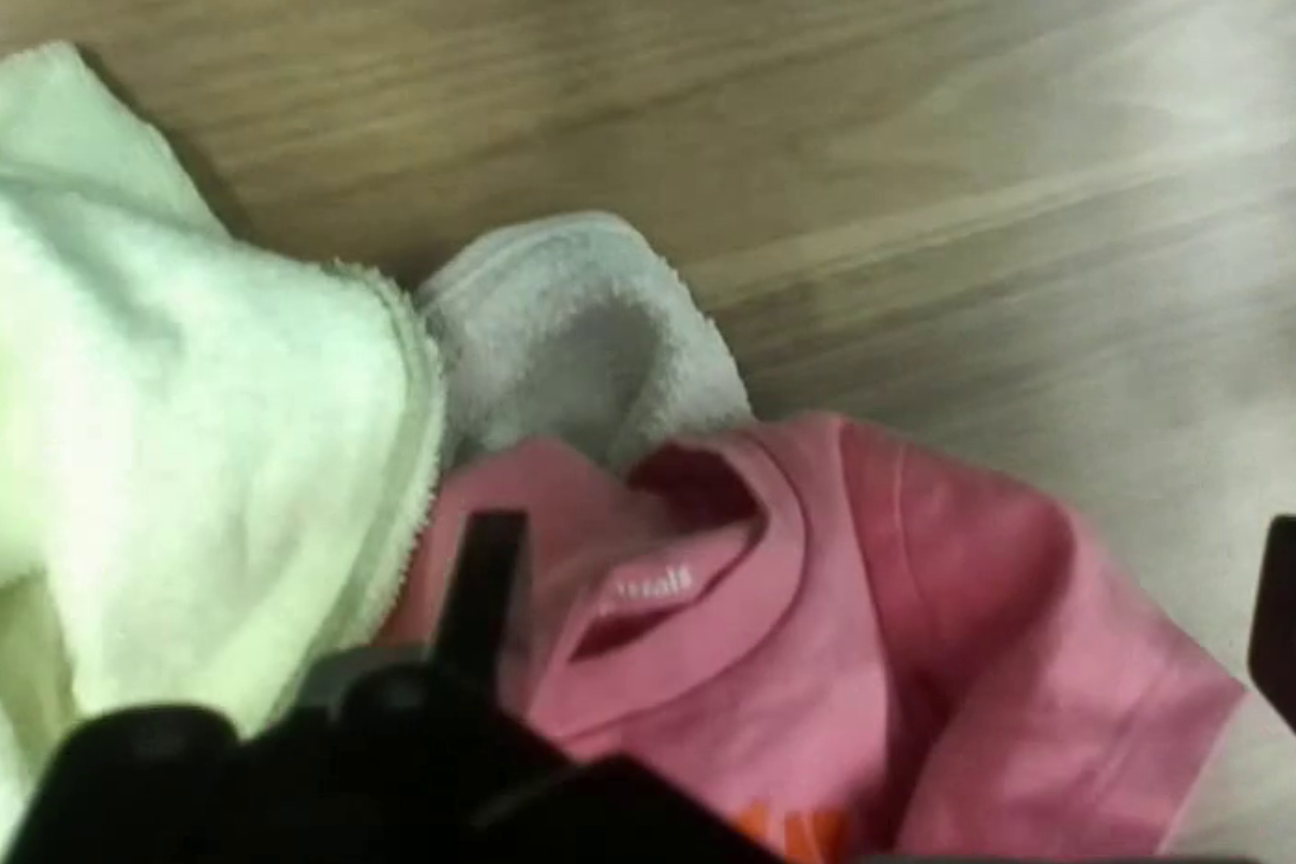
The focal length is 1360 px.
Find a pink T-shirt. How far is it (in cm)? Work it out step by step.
Location: (829, 707)
Edge pixels: (477, 464), (1180, 807)
Apparent size = sqrt((1180 - 477)**2 + (807 - 464)**2) = 782 px
Actual size ~ 13.6 cm
Depth = focal length * actual size / apparent size = 1360 * 13.6 / 782 = 23.7 cm
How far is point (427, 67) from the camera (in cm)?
29.2
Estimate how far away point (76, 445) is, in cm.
21.1
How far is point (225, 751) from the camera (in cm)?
10.8
